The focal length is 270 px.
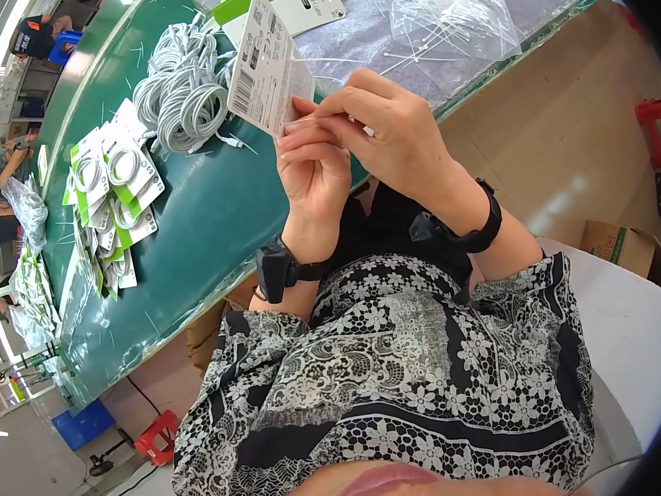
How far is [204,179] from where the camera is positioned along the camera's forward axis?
40.4cm

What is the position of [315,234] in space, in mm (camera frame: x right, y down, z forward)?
(-16, -14, 294)

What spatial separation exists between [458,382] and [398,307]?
111 mm

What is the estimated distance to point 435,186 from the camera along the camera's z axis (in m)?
0.196

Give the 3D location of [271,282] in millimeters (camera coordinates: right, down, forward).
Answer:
(-65, 38, 289)

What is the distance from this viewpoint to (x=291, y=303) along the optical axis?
1.176ft

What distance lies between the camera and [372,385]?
0.709ft

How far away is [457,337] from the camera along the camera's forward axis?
0.692 ft

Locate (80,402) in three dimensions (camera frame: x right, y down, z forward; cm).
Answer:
(-173.5, 115.8, 100.2)

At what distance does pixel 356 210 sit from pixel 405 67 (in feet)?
1.417

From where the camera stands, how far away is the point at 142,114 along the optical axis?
0.318 m

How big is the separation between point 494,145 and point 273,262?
1061 mm

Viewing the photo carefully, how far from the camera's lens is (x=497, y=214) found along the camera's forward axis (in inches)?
8.61

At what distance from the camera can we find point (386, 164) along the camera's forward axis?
192 millimetres

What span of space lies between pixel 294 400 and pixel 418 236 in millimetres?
206

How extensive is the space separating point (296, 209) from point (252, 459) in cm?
25.3

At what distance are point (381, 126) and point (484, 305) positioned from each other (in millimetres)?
259

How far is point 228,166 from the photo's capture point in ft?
1.283
